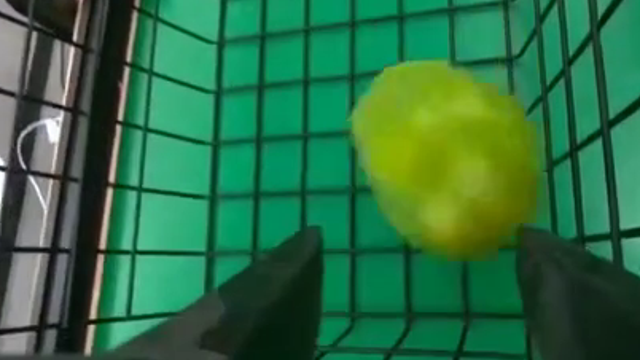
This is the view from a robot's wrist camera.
Homework: given the wrist camera view, must the robot's hand move up or down to point directly at the yellow-green fruit at <446, 139>?

up

In the direction the gripper is pointing, how far off is the yellow-green fruit at <446, 139> in centimeters? Number only.

1.9

